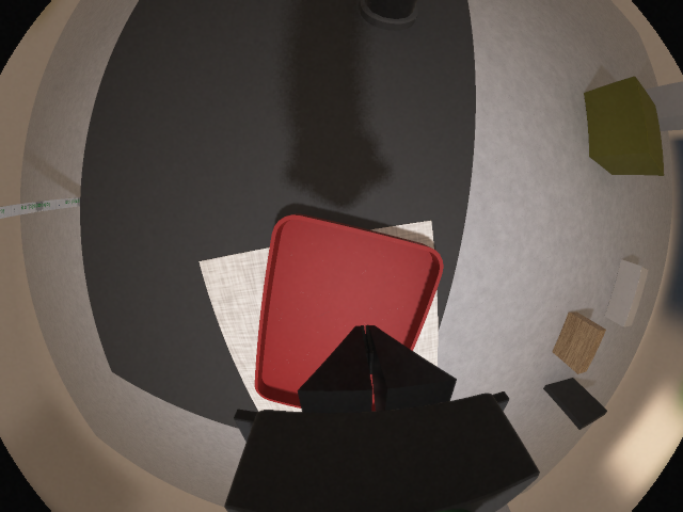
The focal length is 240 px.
the point at (607,228) camera range:
100.7 cm
depth to the tray at (335,297):
32.9 cm
distance between the point at (85,187) and the tray at (335,297):
59.3 cm
